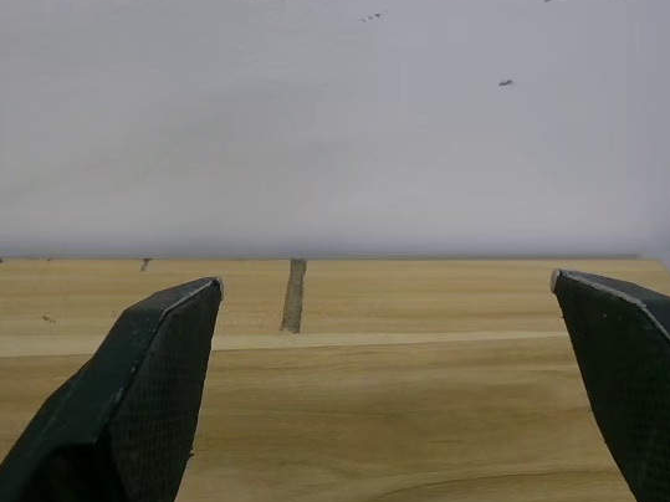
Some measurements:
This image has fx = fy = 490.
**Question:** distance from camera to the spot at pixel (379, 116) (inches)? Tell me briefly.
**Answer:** Its depth is about 8.7 in.

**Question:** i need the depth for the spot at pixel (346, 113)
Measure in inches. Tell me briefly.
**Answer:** 8.6 in from the camera.

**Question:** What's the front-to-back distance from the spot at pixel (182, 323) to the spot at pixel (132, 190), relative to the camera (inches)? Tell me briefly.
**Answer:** Estimated 6.2 in.

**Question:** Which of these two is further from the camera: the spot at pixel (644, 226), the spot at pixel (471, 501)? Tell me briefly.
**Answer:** The spot at pixel (644, 226), I'd say.

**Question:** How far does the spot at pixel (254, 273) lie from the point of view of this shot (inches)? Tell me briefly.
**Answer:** Roughly 9.6 in.

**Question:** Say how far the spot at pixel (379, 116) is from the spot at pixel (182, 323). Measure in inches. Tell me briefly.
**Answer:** 6.7 in

